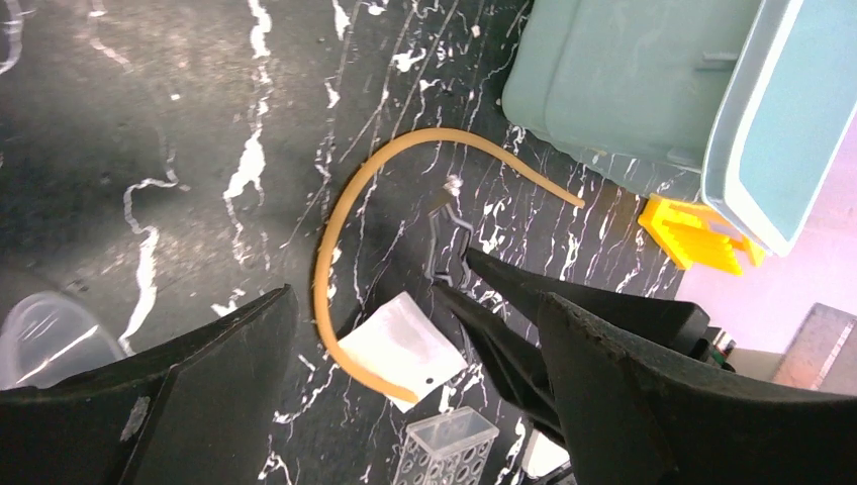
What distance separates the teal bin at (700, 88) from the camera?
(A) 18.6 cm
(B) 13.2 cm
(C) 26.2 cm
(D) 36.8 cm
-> A
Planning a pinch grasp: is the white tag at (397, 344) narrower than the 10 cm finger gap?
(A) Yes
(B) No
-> A
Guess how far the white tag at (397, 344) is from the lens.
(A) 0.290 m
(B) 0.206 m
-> A
